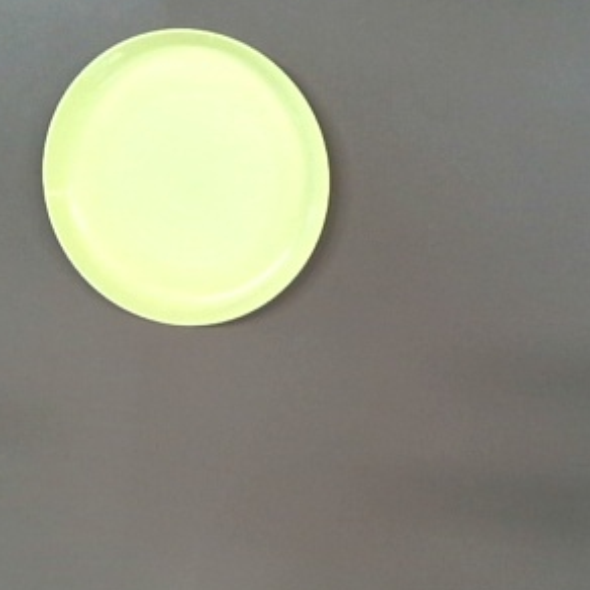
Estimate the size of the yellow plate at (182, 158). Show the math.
True size: about 18.6 cm
Edge pixels: (185, 29), (185, 324)
Size in the image = 324 - 29 = 295 px
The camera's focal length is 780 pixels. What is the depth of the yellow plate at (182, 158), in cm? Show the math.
Depth = focal length * true size / size in the image = 780 * 18.6 / 295 = 49.2 cm
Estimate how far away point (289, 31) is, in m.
0.486
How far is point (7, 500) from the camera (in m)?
0.599
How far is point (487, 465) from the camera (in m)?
0.565
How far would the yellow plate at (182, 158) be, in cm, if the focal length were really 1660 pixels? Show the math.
Depth = focal length * true size / size in the image = 1660 * 18.6 / 295 = 104.7 cm
